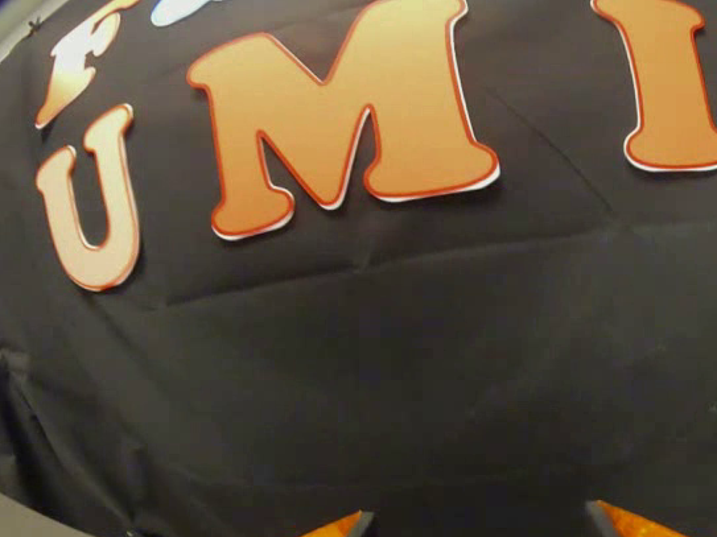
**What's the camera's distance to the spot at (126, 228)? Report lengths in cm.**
65.0 centimetres

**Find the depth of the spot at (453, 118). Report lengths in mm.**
489 millimetres

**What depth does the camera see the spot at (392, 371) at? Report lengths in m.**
0.572 metres

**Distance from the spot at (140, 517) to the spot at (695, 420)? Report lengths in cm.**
129.3 centimetres

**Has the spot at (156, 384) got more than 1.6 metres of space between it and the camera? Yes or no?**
no

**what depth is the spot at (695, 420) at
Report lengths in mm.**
475 millimetres

